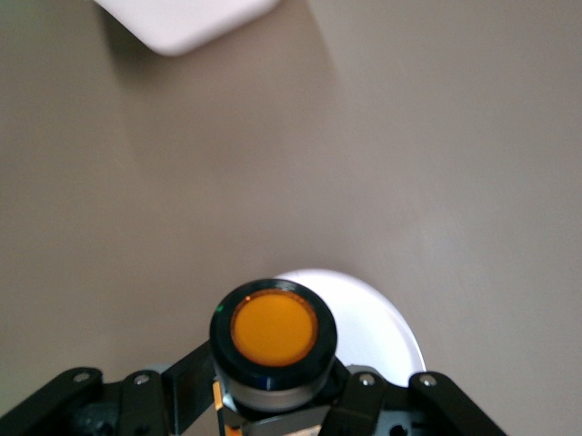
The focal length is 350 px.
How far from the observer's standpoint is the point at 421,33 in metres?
0.363

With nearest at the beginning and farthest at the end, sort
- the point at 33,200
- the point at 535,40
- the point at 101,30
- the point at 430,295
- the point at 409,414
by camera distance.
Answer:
the point at 409,414 → the point at 430,295 → the point at 535,40 → the point at 33,200 → the point at 101,30

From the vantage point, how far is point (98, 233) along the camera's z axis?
0.409m

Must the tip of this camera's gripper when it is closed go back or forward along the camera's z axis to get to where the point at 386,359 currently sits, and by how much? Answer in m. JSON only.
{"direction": "forward", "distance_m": 0.140}

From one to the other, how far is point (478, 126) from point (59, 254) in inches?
18.89

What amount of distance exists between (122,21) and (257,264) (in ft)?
0.993

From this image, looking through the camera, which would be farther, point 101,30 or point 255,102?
point 101,30

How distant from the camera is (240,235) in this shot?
1.197ft

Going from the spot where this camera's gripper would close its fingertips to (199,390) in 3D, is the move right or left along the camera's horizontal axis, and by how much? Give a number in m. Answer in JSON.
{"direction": "left", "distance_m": 0.021}

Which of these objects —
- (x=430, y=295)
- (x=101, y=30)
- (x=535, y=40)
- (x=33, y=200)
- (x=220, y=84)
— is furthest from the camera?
(x=101, y=30)

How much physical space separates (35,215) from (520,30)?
0.581 metres

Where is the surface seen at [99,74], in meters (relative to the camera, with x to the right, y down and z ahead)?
(-0.256, -0.191, 0.461)

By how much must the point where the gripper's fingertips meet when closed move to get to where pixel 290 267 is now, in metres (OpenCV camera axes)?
(0.008, -0.013, 0.182)

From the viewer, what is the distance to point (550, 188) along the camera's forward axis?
30.4 centimetres

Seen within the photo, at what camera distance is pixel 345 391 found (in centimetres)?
10.3

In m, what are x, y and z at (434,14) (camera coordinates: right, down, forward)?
(0.147, -0.215, 0.364)

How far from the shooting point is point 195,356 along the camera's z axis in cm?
12.8

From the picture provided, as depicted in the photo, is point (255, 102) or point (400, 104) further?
point (255, 102)

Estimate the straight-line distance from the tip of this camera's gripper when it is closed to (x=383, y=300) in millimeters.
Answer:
171

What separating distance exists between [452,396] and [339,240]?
24.4cm

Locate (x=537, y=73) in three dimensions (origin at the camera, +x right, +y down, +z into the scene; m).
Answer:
(0.229, -0.137, 0.327)

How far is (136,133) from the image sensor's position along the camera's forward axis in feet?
1.396

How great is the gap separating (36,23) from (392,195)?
56.7cm

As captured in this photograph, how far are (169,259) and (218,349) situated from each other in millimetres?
298

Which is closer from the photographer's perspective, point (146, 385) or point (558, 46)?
point (146, 385)

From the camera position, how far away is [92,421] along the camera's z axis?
0.095m

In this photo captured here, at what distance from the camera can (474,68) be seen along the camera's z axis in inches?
13.46
